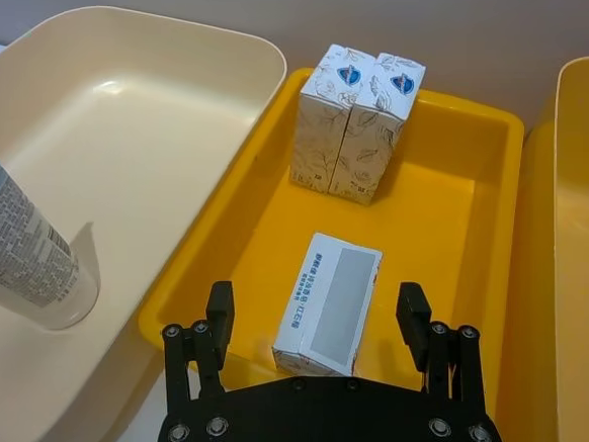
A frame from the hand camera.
What's nearer the camera in this picture, the surface at [161, 226] or the surface at [12, 361]?
The surface at [12, 361]
What's the depth of the beige speckled carton at [318, 147] in this frame?
29.0 centimetres
How far away from the viewer does the surface at [519, 121] sit?
28.6 centimetres
Compute the norm of the vector from the surface at [161, 226] to the beige speckled carton at [318, 147].
14.4 centimetres
How far apart are the surface at [571, 46] and the surface at [12, 361] in real space, point to point?
43.0 centimetres
